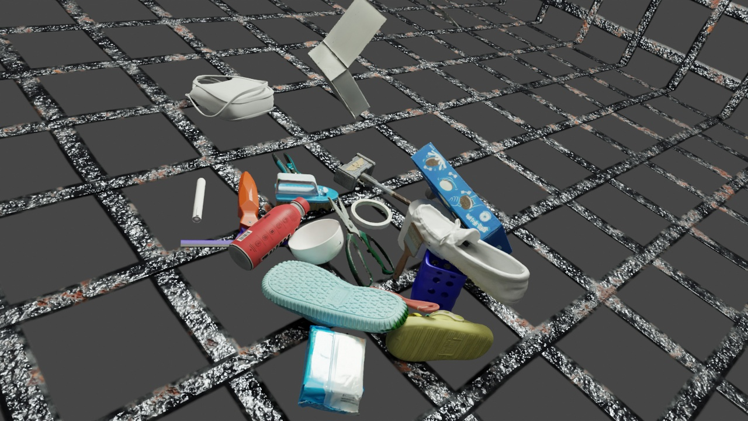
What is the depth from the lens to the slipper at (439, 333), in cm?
91.7
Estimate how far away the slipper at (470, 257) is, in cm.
94.3
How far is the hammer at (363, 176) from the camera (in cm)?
123.6
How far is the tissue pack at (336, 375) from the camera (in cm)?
82.1
